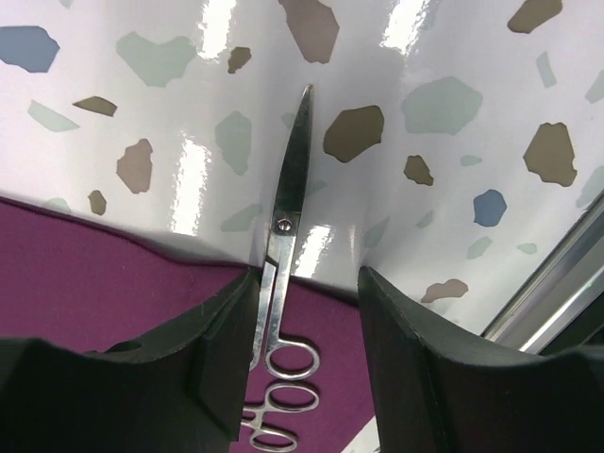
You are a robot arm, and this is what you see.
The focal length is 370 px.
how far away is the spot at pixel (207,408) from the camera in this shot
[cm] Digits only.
7.8
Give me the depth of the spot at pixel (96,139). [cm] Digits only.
11.9
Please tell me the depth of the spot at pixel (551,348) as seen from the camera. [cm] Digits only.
17.0
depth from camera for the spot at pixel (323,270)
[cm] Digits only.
15.0
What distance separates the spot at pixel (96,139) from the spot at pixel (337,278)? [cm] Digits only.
10.0
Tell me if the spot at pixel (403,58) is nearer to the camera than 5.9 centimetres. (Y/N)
N
